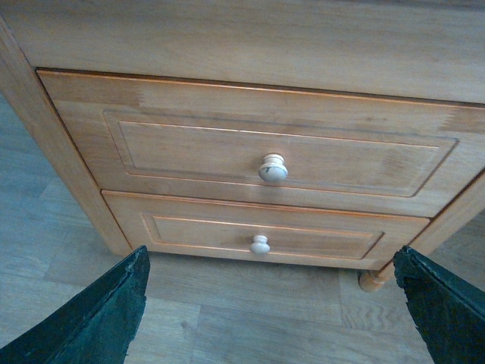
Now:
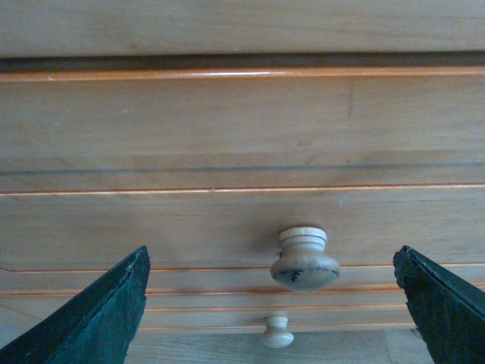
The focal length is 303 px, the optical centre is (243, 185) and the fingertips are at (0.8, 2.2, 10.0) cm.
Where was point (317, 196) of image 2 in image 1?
[278, 138]
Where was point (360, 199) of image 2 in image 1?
[296, 141]
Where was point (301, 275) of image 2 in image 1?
[270, 170]
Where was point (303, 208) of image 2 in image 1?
[273, 143]
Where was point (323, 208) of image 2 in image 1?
[281, 144]
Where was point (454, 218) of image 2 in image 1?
[337, 156]
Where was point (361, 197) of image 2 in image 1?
[296, 140]
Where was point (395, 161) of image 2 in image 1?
[305, 124]
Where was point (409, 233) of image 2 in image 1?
[321, 164]
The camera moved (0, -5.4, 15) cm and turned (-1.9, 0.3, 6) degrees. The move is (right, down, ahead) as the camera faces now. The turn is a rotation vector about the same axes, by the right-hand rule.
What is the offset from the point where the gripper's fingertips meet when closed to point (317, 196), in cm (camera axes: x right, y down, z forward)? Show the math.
Same point in image 1: (278, 138)
Lens distortion: small
Corrected for the turn = (278, 138) rotated by (1.9, -0.3, -6) degrees = (271, 124)
Parallax in y = 124 - 196 = -72 px
Pixels from centre = 124 - 185 = -61 px
Depth = (focal length * move down - pixels from centre * move ahead) / parallax = (303 * (-5.4) - (-61) * 15) / (-72) = (-1636.2 - (-915)) / (-72) = -721.2 / (-72) = 10.0 cm
Right of the camera = (x - centre x) * depth / focal length = (317 - 243) * 10.0 / 303 = 2.4 cm
Down from the camera = (y - centre y) * depth / focal length = (196 - 185) * 10.0 / 303 = 0.4 cm
From the fingertips = (right, down, depth) - fingertips = (2.4, 0.4, 10.0) - (0.8, 2.2, 10.0) = (1.6, -1.8, 0.0) cm
Between the fingers? maybe
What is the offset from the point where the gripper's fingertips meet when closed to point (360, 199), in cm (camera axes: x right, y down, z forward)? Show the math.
Same point in image 1: (296, 141)
Lens distortion: small
Corrected for the turn = (296, 141) rotated by (1.9, -0.3, -6) degrees = (289, 125)
Parallax in y = 125 - 199 = -74 px
Pixels from centre = 125 - 185 = -60 px
Depth = (focal length * move down - pixels from centre * move ahead) / parallax = (303 * (-5.4) - (-60) * 15) / (-74) = (-1636.2 - (-900)) / (-74) = -736.2 / (-74) = 9.9 cm
Right of the camera = (x - centre x) * depth / focal length = (360 - 243) * 9.9 / 303 = 3.8 cm
Down from the camera = (y - centre y) * depth / focal length = (199 - 185) * 9.9 / 303 = 0.5 cm
From the fingertips = (right, down, depth) - fingertips = (3.8, 0.5, 9.9) - (0.8, 2.2, 10.0) = (3.0, -1.7, -0.1) cm
Between the fingers? maybe
